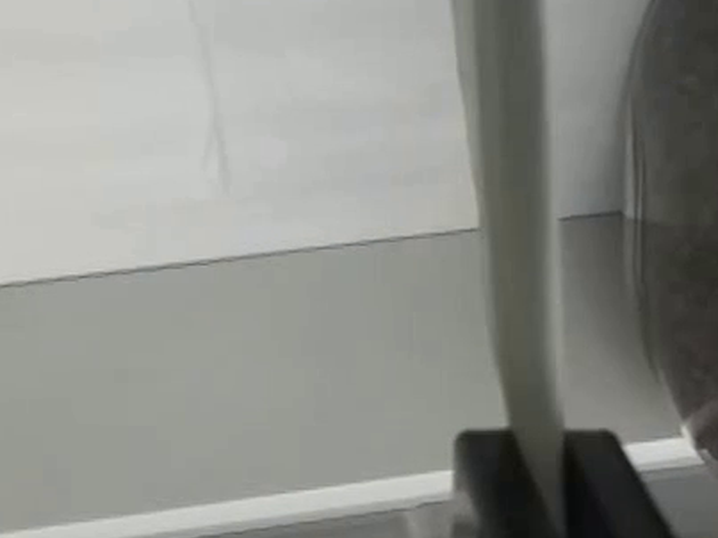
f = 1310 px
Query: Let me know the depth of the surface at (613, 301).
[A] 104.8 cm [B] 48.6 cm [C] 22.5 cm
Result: [B]
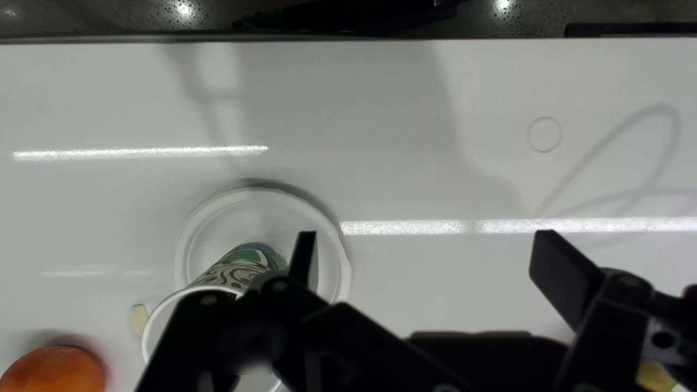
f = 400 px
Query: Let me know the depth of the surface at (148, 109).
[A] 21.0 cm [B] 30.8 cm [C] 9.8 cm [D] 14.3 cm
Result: [B]
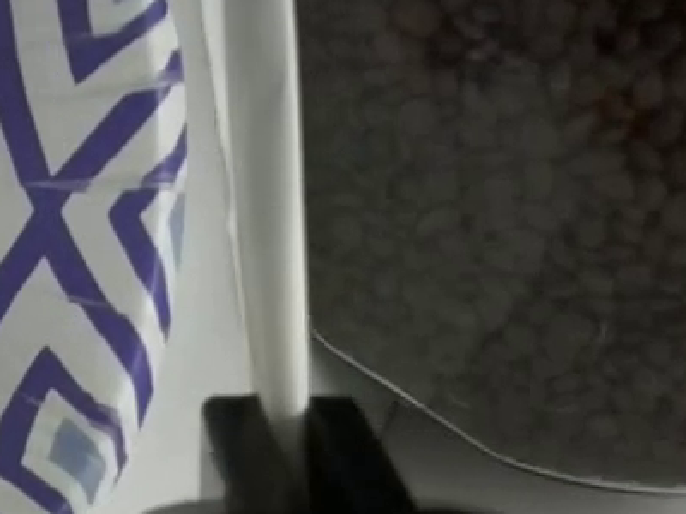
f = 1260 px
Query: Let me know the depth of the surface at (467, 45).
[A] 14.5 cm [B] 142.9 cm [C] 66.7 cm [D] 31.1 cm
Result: [D]
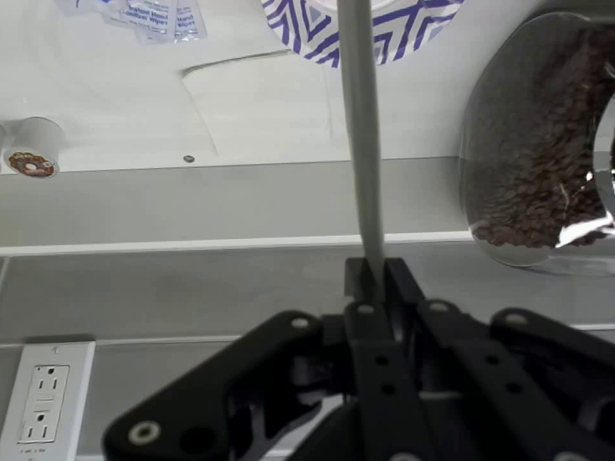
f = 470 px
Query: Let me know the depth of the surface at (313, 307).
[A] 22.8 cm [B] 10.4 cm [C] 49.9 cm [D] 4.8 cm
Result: [C]
